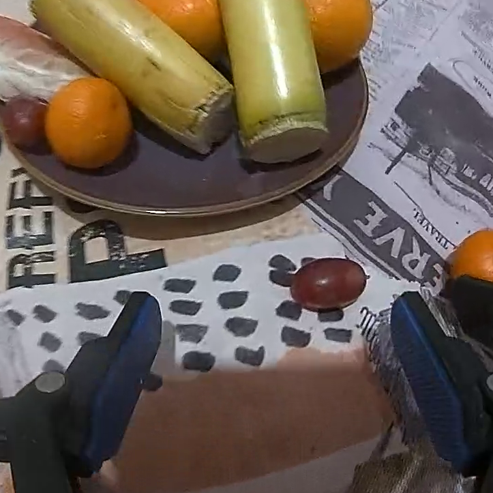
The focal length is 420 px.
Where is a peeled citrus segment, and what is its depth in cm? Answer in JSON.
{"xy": [22, 62], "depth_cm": 15.4}
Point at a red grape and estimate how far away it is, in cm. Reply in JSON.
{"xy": [326, 284], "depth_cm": 14.9}
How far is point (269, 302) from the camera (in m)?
0.153
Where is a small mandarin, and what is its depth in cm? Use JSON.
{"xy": [489, 265], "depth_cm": 15.1}
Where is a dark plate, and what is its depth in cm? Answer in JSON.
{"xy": [168, 174], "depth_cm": 17.2}
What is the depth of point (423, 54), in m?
0.249
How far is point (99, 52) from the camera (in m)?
0.154
